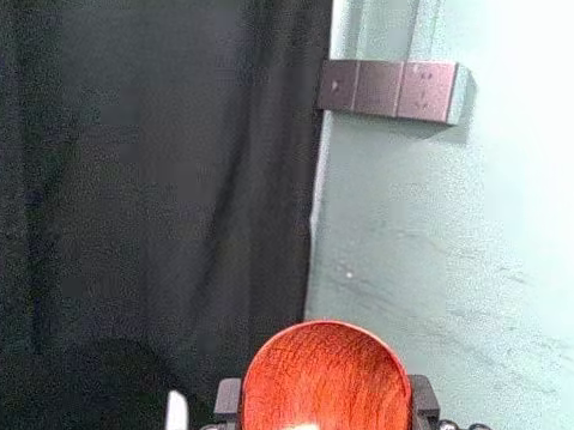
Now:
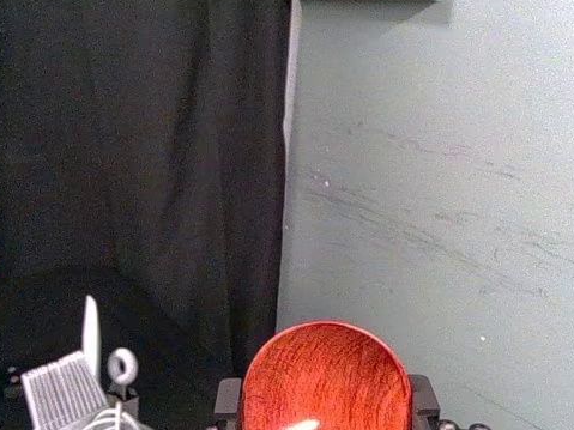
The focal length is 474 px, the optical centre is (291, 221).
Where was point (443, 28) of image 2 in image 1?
[461, 147]
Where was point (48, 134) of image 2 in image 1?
[101, 220]
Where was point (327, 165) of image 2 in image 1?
[350, 258]
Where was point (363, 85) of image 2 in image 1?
[387, 189]
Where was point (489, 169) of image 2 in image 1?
[502, 274]
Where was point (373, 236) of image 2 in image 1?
[392, 327]
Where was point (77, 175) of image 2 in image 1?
[121, 257]
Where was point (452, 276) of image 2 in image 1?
[467, 371]
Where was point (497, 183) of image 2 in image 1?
[510, 287]
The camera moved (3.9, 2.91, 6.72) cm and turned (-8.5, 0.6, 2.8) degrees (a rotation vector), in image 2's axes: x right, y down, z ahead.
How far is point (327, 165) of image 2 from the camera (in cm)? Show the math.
Same point in image 1: (350, 258)
Lens distortion: small
With the camera's turn undone = (350, 258) rotated by (8.5, -0.6, -2.8) degrees = (345, 185)
Disparity in y = 185 - 165 = 20 px
Pixels from centre = 185 - 221 = -36 px
Depth = (focal length × move down - pixels from centre × move ahead) / disparity = (474 × 2.91 - (-36) × 6.72) / 20 = (1379.34 - (-241.92)) / 20 = 1621.26 / 20 = 81.1 cm
